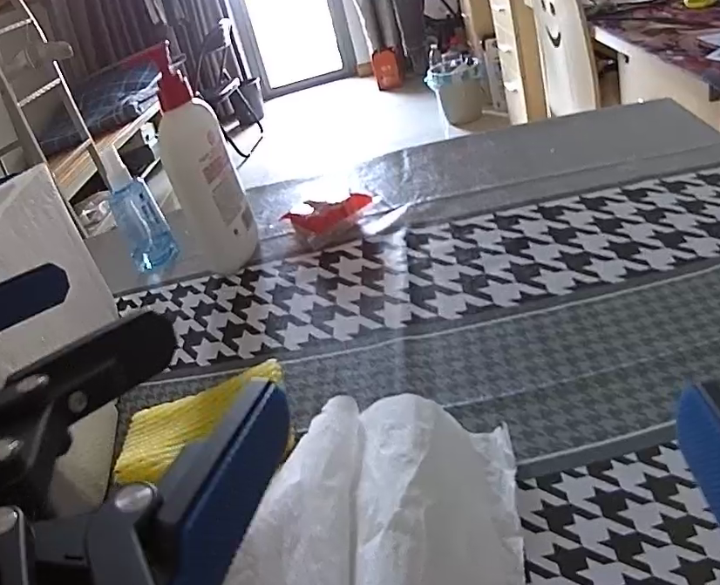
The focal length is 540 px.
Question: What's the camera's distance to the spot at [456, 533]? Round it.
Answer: Around 20 centimeters

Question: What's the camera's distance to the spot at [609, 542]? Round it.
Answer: Around 19 centimeters

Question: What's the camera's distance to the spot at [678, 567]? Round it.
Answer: Around 17 centimeters

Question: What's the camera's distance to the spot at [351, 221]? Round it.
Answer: Around 45 centimeters

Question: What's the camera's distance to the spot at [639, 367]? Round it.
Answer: Around 26 centimeters

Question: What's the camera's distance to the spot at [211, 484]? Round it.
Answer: Around 9 centimeters

